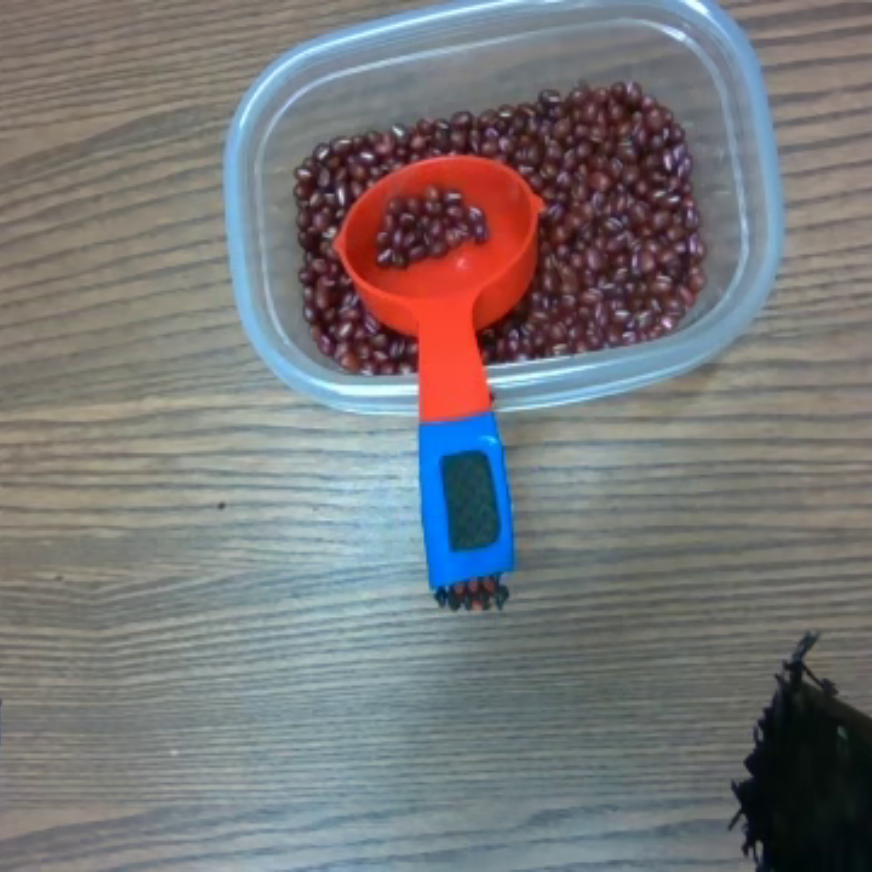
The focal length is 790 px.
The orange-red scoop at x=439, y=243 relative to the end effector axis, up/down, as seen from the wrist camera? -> That's 17 millimetres up, gripper frame.
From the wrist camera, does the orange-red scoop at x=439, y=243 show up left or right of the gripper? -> For the orange-red scoop at x=439, y=243, it's right.
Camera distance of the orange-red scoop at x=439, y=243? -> It's roughly 276 millimetres from the lens.
